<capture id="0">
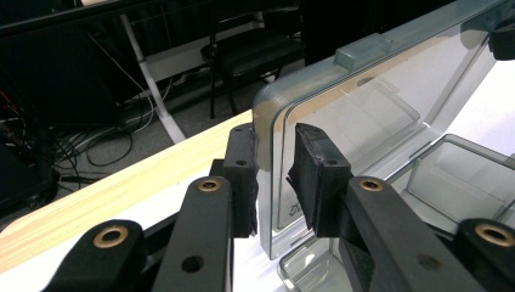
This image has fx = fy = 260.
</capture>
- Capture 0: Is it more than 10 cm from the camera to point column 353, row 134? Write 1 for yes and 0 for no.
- 1
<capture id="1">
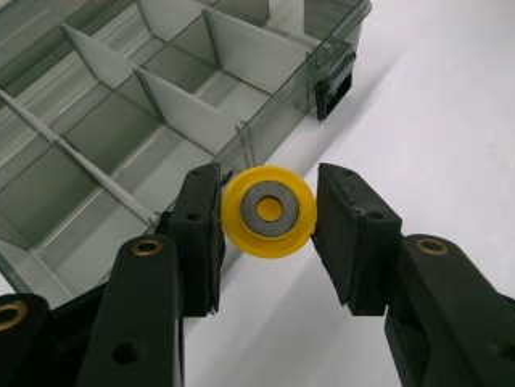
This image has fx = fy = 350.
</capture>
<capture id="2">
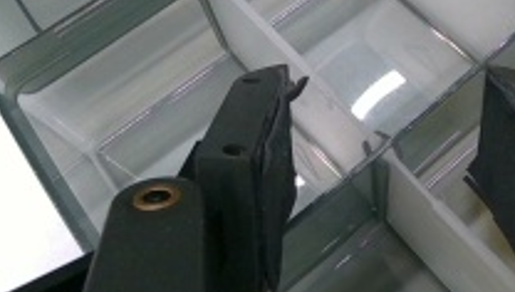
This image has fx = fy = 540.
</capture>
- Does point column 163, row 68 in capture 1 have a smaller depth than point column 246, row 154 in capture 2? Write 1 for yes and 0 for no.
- 0
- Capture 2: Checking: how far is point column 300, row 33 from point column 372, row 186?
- 6.6 cm
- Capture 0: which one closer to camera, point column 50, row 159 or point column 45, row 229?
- Point column 45, row 229
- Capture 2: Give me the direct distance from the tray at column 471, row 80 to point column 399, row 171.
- 2.2 cm
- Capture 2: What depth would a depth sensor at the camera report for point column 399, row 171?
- 8.8 cm
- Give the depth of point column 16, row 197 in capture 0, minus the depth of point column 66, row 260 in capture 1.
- 95.2 cm
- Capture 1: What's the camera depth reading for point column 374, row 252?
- 7.6 cm
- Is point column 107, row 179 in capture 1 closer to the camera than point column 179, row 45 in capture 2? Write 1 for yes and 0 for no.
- 1
